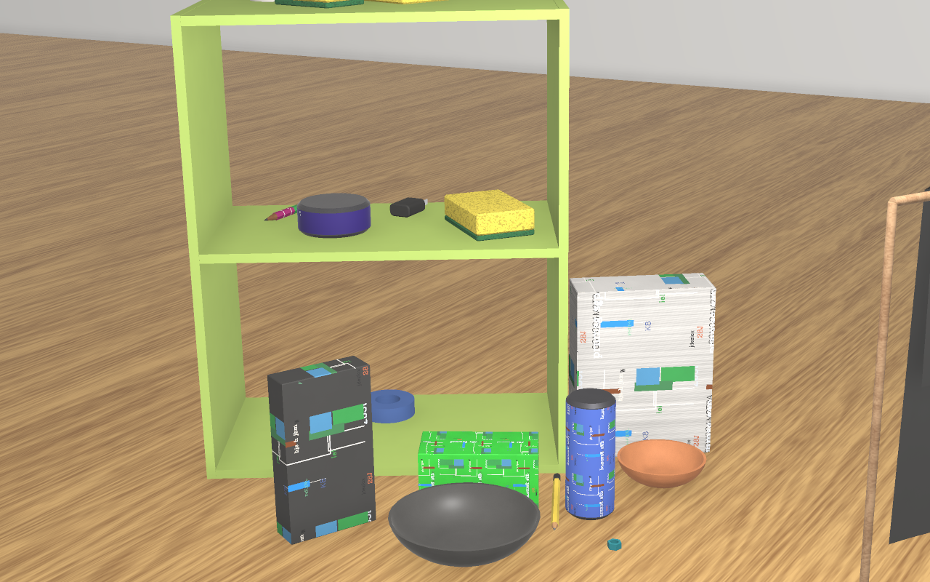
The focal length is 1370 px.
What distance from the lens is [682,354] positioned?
5.240 ft

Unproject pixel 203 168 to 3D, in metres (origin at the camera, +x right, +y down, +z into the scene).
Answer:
(-0.295, -0.138, 1.548)

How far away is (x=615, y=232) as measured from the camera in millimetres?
2627

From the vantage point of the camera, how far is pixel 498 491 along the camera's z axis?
4.805ft

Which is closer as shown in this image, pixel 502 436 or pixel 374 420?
pixel 502 436

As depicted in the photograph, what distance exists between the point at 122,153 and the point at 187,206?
6.761 feet

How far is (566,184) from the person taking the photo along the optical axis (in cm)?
148.8

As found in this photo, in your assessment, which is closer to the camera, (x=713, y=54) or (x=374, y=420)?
(x=374, y=420)

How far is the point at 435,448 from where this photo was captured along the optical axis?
148.7cm

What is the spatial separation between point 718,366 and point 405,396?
18.25 inches

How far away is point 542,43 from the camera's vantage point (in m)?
4.622

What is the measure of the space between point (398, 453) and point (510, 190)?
4.680 ft

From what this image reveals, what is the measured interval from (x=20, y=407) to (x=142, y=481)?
1.054 feet

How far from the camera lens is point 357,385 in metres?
1.427

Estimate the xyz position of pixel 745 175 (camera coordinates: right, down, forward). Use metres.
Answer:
(0.629, -0.259, 3.083)

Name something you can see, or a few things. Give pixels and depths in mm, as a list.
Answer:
- bowl (464, 523): 1457 mm
- pencil (282, 213): 1659 mm

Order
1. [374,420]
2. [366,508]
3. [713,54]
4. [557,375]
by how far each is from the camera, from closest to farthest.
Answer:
[366,508], [557,375], [374,420], [713,54]

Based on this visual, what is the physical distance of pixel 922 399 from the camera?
46.16 inches
